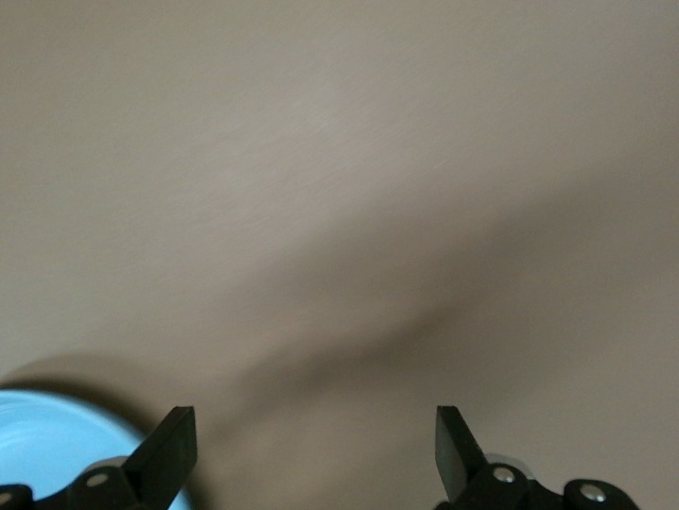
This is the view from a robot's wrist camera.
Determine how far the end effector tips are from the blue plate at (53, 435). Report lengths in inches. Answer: 7.3 in.
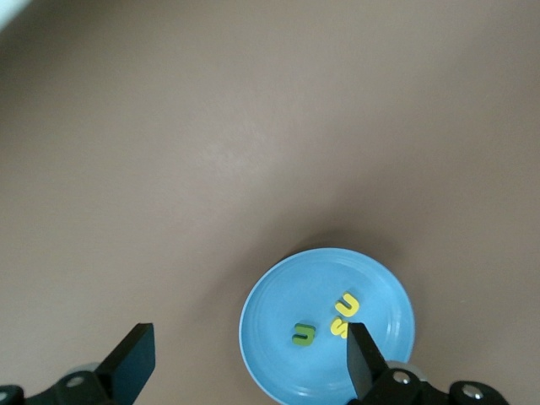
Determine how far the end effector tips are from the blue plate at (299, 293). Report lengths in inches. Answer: 8.9 in.
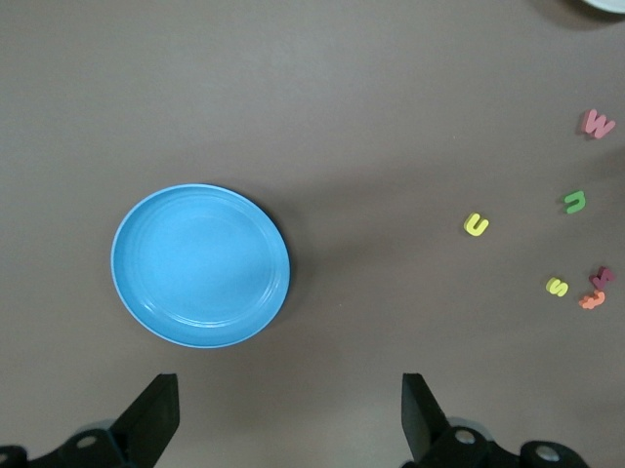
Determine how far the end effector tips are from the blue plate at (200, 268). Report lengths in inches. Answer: 12.2 in.
